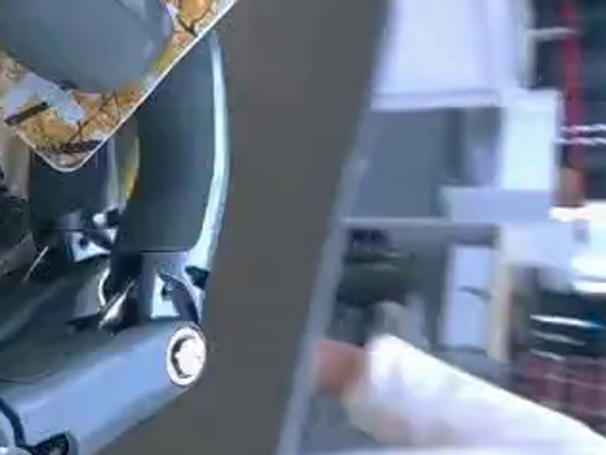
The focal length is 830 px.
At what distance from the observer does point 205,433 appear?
0.294 meters

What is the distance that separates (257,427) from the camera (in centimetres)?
28.5

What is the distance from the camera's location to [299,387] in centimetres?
29.1

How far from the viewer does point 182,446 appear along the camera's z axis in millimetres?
295
